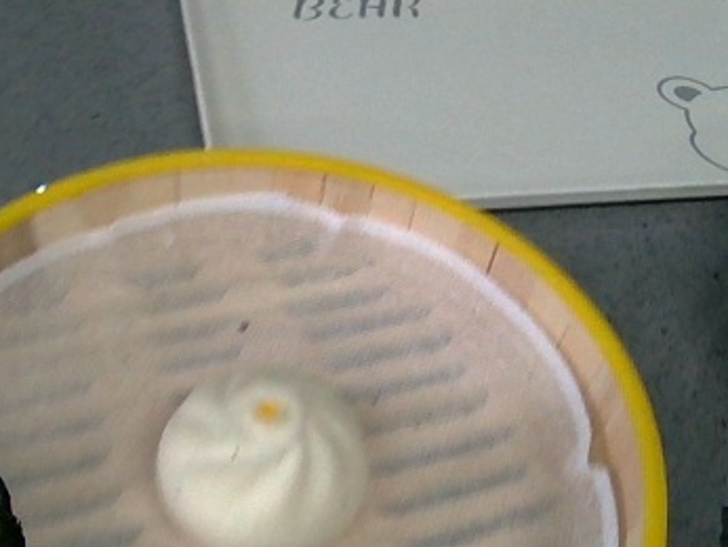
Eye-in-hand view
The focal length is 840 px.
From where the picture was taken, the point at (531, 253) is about 0.28 m away.
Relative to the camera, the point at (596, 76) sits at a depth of 0.51 m.
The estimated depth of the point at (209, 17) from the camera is 0.50 m.
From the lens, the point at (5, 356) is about 0.26 m away.
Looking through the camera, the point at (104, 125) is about 0.41 m away.
